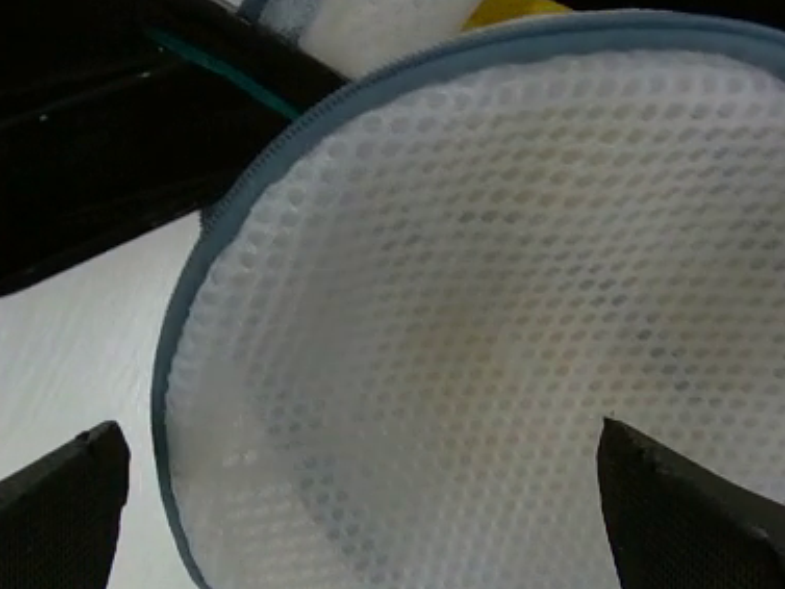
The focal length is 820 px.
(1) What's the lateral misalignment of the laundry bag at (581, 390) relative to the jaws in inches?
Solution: right: 1.6
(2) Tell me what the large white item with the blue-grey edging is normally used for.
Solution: holding clothes in the wash
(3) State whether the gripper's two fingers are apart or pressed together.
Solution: The gripper's two fingers are apart.
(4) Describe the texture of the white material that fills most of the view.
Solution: mesh with small oval holes
